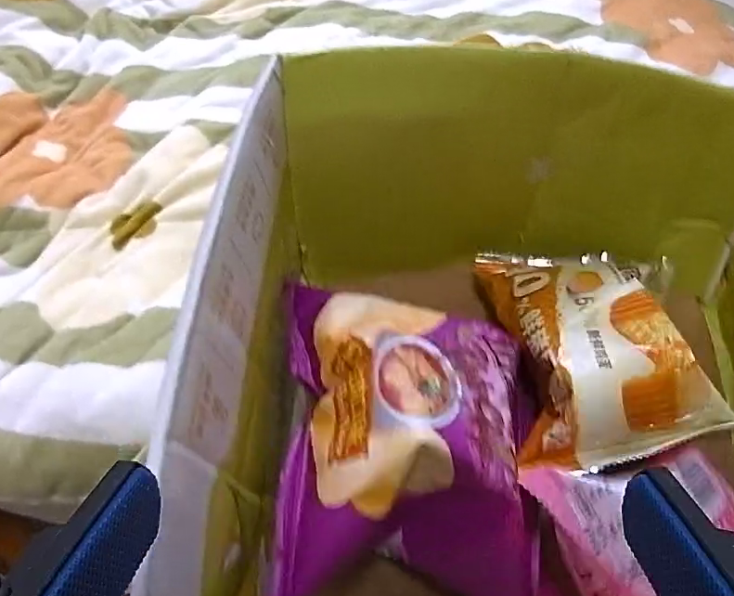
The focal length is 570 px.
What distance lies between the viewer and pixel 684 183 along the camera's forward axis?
263 millimetres

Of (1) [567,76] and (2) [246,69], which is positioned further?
(2) [246,69]

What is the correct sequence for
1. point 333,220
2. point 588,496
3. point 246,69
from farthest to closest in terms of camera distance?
1. point 246,69
2. point 333,220
3. point 588,496

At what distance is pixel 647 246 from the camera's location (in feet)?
0.967

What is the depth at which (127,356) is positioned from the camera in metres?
0.509

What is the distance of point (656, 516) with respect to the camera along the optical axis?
3.53 inches

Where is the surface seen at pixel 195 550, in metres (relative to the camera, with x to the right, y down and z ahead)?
(-0.052, 0.074, 0.153)

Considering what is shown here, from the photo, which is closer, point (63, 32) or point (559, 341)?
point (559, 341)

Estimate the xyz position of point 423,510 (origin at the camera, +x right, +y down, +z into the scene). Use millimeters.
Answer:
(20, 77, 196)

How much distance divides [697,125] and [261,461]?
0.257 m

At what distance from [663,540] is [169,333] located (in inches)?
19.79

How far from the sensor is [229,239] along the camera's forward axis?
191mm

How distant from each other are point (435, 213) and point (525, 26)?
686 mm

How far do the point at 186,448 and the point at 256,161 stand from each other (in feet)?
0.370

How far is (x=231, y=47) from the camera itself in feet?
2.573

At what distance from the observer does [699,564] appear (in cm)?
7.2

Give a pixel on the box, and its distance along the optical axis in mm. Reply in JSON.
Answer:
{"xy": [209, 299], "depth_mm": 176}

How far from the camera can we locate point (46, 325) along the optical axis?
0.537 m
